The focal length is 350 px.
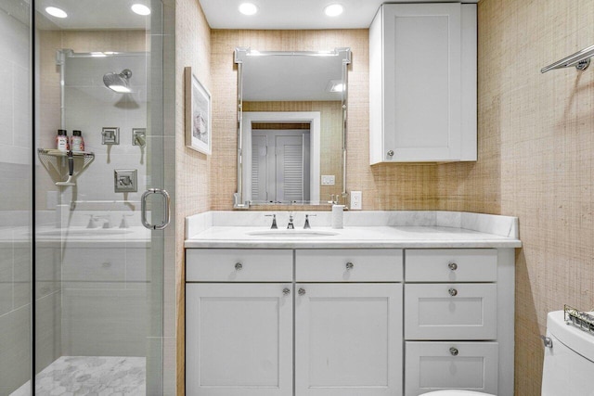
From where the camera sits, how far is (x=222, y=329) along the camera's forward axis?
1.66 metres

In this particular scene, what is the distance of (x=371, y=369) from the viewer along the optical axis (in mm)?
1665

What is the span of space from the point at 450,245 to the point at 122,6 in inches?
65.3

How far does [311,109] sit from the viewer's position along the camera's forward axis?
2.25m

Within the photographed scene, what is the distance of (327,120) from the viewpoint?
2.26 meters

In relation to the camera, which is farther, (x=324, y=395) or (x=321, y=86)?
(x=321, y=86)

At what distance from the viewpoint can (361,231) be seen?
2102 millimetres

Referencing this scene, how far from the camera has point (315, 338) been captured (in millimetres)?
1663

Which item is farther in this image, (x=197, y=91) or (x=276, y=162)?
(x=276, y=162)

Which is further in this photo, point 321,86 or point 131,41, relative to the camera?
point 321,86

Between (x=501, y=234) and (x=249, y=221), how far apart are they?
143 centimetres

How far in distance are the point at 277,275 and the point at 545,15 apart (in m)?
1.62

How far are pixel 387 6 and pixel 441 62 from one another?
0.44 m

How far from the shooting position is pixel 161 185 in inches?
60.6

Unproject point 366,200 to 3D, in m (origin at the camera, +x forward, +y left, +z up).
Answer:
(2.32, -0.46, -0.02)

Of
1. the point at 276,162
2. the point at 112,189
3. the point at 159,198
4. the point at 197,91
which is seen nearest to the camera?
the point at 112,189

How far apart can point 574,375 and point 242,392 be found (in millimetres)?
1302

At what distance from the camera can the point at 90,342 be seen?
1.09m

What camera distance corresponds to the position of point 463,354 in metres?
1.66

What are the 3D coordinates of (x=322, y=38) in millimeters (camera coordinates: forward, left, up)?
(2289, -166, 1040)

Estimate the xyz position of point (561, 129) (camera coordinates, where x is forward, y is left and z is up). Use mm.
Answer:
(1420, -1070, 277)

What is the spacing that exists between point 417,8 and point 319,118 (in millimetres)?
814

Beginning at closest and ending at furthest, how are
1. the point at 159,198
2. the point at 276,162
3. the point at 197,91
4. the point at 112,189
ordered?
the point at 112,189 → the point at 159,198 → the point at 197,91 → the point at 276,162
